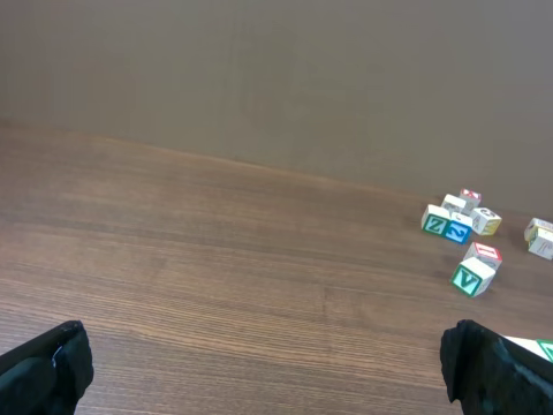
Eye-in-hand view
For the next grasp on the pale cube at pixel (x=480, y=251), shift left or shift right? Right, judging by the image.
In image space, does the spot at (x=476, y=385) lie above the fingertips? No.
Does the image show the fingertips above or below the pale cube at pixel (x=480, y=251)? The fingertips appear below the pale cube at pixel (x=480, y=251) in the image.
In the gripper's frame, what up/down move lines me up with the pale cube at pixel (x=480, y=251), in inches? Go 6.9in down.
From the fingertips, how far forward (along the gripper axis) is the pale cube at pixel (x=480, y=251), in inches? 12.4in or so.
